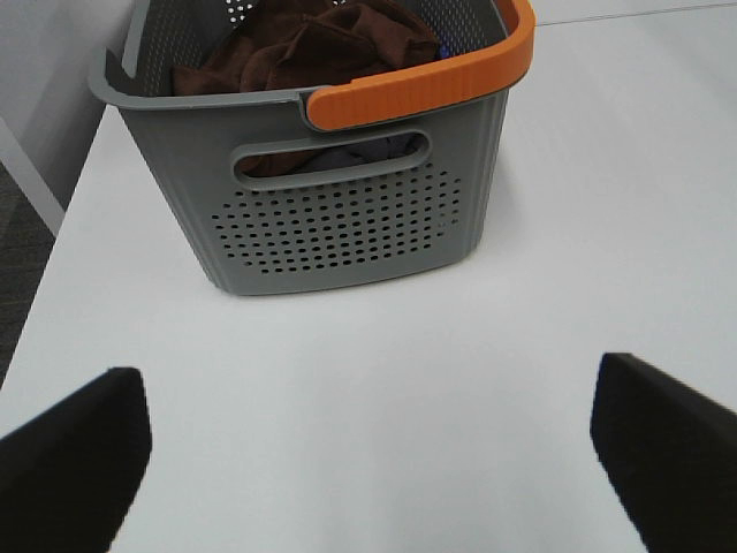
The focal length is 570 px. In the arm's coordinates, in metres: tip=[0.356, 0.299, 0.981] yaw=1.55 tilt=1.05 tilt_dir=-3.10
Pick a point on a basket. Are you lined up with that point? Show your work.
Basket: pixel (346, 219)
Where the gripper would land, going straight down: below the image
Gap right in the image ≈ -0.026 m
Gap up in the image ≈ 0.209 m
Image right, in the arm's axes = (cos(yaw), sin(yaw)) = (cos(1.55), sin(1.55)) = (0.021, 1.000)
Image up, in the arm's axes = (-sin(yaw), cos(yaw)) = (-1.000, 0.021)
Move = gap right × image right + gap up × image up = -0.026 × (0.021, 1.000) + 0.209 × (-1.000, 0.021) = (-0.210, -0.022) m
Goal = tip + move = (0.356, 0.299) + (-0.210, -0.022) = (0.146, 0.277) m
Length of the move = √((-0.210)² + (-0.022)²) = 0.211 m
Lined up (within 0.02 m)? 0.211 ≥ 0.02, so no
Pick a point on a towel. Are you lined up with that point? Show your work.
Towel: pixel (321, 47)
Where the gripper would land, going straight down: below the image
Gap right in the image ≈ -0.049 m
Gap up in the image ≈ 0.382 m
Image right, in the arm's axes = (cos(yaw), sin(yaw)) = (cos(1.55), sin(1.55)) = (0.021, 1.000)
Image up, in the arm's axes = (-sin(yaw), cos(yaw)) = (-1.000, 0.021)
Move = gap right × image right + gap up × image up = -0.049 × (0.021, 1.000) + 0.382 × (-1.000, 0.021) = (-0.383, -0.041) m
Goal = tip + move = (0.356, 0.299) + (-0.383, -0.041) = (-0.027, 0.258) m
Length of the move = √((-0.383)² + (-0.041)²) = 0.385 m
Lined up (within 0.02 m)? 0.385 ≥ 0.02, so no
